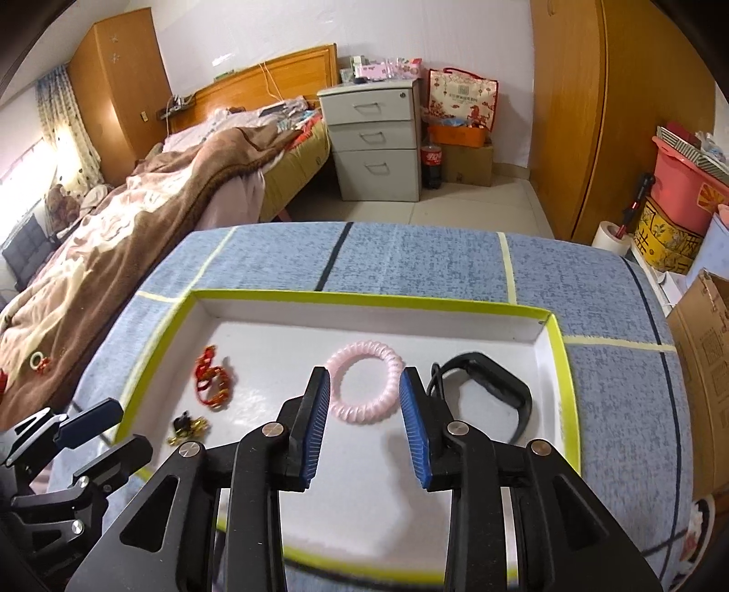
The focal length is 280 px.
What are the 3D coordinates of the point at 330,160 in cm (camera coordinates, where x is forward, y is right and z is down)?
(120.9, -15.5, -69.4)

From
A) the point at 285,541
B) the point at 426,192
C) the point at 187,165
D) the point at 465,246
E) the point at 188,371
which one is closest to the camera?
the point at 285,541

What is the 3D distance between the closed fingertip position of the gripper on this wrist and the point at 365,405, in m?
0.033

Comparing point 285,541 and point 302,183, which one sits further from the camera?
point 302,183

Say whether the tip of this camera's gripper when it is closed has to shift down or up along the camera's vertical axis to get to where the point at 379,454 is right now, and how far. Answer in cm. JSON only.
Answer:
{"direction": "down", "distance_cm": 4.6}

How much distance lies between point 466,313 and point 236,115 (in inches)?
67.53

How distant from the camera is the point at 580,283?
0.627 ft

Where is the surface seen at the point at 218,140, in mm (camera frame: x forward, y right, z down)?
(722, -476, -549)

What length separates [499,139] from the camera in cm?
122.7

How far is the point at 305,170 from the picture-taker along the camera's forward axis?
100.4 centimetres

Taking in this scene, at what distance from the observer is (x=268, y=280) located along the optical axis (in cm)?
24.8

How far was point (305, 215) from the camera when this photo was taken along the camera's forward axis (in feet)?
4.267

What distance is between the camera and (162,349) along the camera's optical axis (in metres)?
0.179

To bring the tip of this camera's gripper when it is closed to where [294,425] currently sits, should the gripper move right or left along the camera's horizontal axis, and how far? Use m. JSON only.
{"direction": "left", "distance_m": 0.022}

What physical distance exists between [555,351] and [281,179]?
97.3 cm

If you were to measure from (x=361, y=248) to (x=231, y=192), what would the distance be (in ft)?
1.918

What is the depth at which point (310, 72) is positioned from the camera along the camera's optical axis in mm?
1109

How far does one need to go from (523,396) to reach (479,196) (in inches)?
53.14

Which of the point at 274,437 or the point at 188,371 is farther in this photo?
the point at 188,371

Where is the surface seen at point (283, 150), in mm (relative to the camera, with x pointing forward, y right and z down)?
(913, -299, -586)

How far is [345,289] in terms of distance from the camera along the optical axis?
0.740 feet

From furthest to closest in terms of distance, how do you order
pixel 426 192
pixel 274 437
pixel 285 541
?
pixel 426 192 → pixel 285 541 → pixel 274 437

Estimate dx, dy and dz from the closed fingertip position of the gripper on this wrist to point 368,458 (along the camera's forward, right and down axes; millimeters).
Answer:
(10, 2, 48)

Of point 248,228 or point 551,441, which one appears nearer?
point 551,441

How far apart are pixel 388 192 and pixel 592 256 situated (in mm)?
1150

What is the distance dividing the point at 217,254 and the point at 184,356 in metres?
0.141

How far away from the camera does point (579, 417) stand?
128mm
